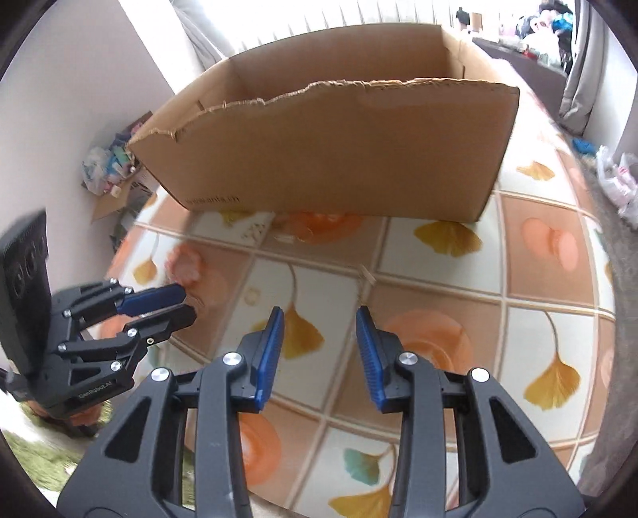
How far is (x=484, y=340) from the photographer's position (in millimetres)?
120

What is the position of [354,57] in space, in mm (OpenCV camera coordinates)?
(41, -241, 225)

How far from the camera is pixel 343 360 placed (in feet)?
0.456

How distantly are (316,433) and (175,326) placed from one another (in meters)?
0.114

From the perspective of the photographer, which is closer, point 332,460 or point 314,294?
point 332,460

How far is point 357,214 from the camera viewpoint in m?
0.187

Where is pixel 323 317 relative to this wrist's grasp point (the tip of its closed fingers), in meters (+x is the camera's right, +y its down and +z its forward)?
(0.001, 0.005, 0.026)

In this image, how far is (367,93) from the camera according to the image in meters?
0.095

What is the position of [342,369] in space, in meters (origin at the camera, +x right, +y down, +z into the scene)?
(0.013, 0.070, 0.136)

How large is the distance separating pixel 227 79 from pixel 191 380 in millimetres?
352

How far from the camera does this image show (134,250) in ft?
0.817

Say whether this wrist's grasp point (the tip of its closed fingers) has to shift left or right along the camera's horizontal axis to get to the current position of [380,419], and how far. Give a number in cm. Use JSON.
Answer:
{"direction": "right", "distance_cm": 3.3}

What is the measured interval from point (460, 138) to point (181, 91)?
0.278 m

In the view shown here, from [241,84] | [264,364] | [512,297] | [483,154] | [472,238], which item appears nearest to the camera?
[264,364]

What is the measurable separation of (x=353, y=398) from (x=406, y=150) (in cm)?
14.5

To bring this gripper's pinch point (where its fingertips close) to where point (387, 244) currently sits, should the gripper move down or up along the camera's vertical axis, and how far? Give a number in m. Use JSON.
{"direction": "up", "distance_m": 0.043}

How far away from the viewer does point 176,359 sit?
16.5 centimetres

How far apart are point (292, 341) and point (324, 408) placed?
0.049 meters

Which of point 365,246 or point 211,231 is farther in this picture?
point 211,231

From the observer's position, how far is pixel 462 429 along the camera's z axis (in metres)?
0.054

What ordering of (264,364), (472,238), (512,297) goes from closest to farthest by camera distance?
(264,364)
(512,297)
(472,238)

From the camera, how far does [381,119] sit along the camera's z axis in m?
0.107

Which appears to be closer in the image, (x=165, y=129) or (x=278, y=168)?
(x=278, y=168)

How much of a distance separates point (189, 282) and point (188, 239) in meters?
0.052

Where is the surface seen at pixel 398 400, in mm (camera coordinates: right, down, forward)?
(25, 46, 65)

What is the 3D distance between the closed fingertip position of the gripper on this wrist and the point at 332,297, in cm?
3.3

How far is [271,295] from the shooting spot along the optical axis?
17.3 cm
